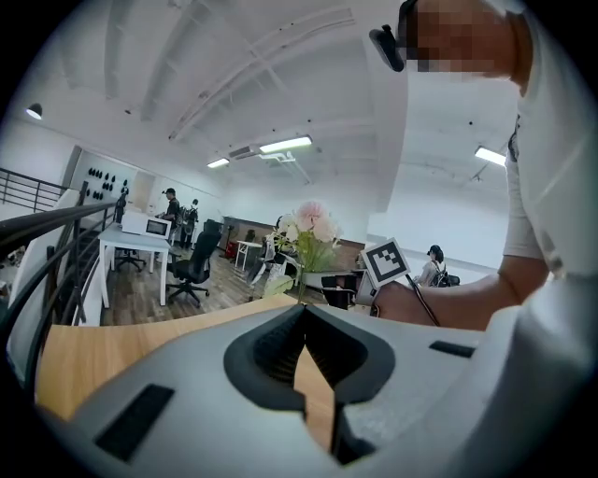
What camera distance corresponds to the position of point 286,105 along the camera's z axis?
6.407ft

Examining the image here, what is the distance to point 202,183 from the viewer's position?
176.98 inches

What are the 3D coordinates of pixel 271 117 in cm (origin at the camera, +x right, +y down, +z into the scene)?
(-56.4, -238.6, 227.3)

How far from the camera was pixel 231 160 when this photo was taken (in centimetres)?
365.8

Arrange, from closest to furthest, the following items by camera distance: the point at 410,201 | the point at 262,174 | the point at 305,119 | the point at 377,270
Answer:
the point at 377,270
the point at 305,119
the point at 410,201
the point at 262,174

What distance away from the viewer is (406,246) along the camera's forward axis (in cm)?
243.9

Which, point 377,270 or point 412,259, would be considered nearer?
point 377,270

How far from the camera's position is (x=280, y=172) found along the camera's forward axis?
13.285 feet

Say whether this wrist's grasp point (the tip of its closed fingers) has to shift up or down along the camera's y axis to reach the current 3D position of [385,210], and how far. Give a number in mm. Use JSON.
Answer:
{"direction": "up", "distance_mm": 569}

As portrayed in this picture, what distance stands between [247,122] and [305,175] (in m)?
1.833

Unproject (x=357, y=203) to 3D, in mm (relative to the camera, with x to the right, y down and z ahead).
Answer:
(1333, -791, 3090)

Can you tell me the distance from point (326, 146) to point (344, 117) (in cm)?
76.0

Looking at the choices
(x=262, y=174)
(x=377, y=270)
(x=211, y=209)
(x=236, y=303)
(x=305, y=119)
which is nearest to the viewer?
(x=377, y=270)

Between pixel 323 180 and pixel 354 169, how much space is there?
83.3cm

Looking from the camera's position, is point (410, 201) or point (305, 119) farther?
point (410, 201)

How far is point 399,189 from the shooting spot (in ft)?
8.424

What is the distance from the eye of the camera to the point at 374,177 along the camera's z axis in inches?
115.77

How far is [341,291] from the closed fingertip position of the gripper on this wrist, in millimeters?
156

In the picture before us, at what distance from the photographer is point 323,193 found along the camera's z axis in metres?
3.479

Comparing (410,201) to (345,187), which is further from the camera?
(345,187)

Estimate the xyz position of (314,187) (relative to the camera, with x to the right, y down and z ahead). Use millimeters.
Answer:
(386, -1329, 3613)

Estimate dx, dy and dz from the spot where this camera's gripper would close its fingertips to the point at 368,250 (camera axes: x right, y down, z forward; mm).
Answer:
(107, -31, 111)

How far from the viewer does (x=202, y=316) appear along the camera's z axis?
478 millimetres

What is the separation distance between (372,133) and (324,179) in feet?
5.537

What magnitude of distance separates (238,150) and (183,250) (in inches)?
125.95

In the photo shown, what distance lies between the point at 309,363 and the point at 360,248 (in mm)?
2920

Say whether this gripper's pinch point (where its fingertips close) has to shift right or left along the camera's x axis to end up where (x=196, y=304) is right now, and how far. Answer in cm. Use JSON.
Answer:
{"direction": "left", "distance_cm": 135.8}
